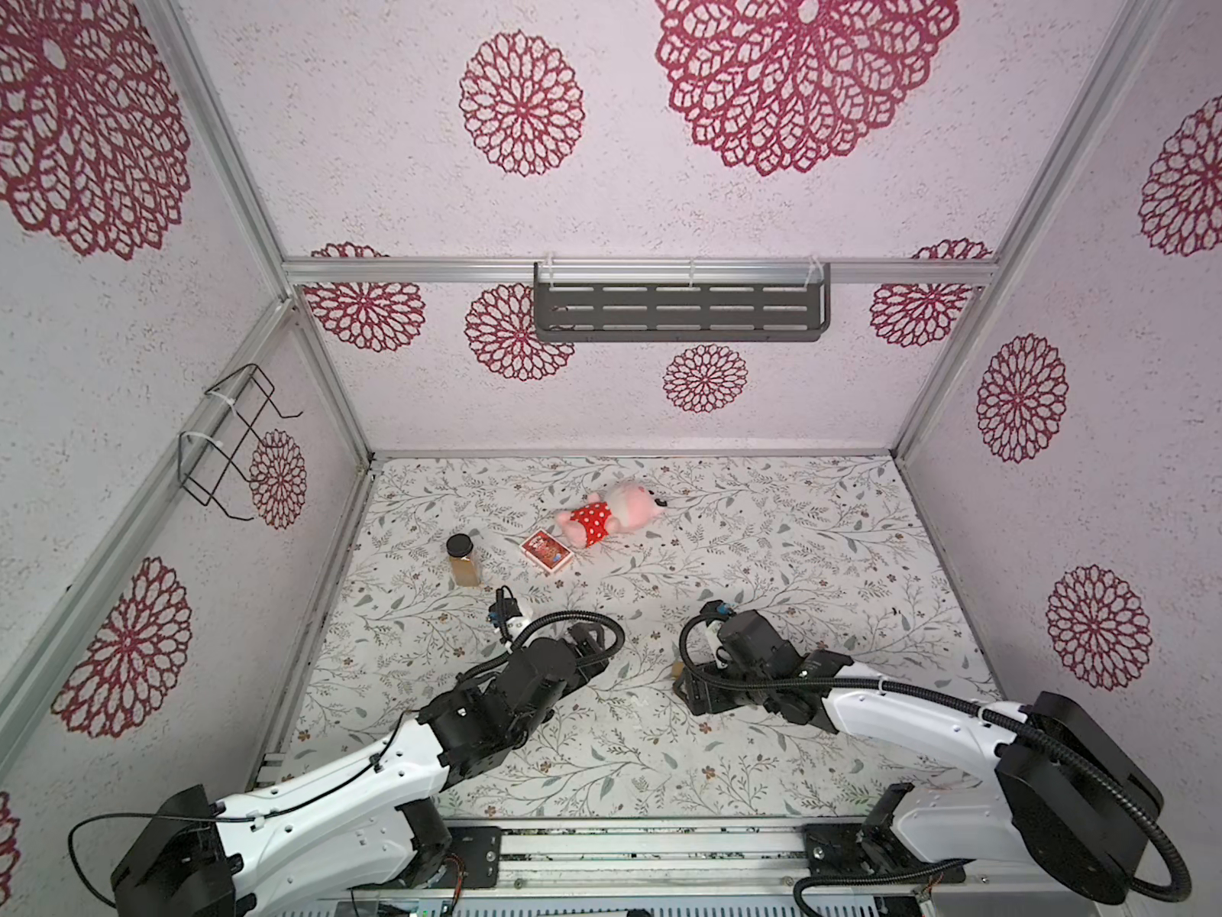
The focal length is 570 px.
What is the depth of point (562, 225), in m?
0.904
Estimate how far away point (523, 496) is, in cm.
116.4
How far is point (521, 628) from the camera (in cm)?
97.3
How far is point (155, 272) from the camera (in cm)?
70.3
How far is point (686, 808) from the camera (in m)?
0.792
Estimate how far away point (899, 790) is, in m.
0.671
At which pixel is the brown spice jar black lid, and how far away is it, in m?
(463, 567), 0.974 m
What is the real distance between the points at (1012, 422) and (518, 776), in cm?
97.7
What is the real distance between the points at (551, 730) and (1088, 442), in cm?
87.9
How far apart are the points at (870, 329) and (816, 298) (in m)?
0.182
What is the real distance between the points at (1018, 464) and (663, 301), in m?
0.650
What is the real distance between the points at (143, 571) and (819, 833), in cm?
92.1
